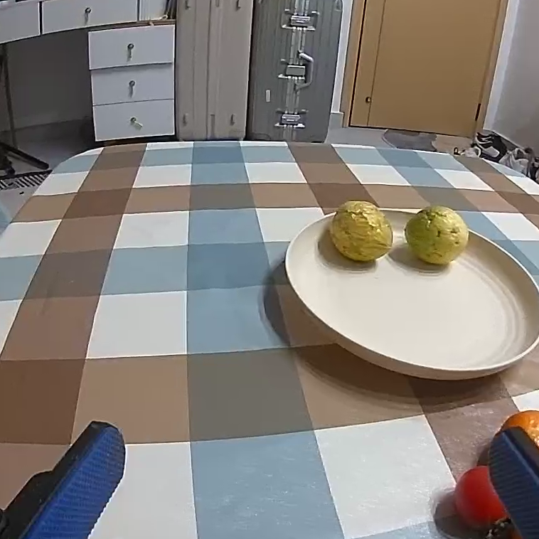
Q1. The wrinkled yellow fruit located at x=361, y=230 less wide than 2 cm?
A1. No.

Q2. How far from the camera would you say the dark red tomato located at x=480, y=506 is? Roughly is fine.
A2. 17 cm.

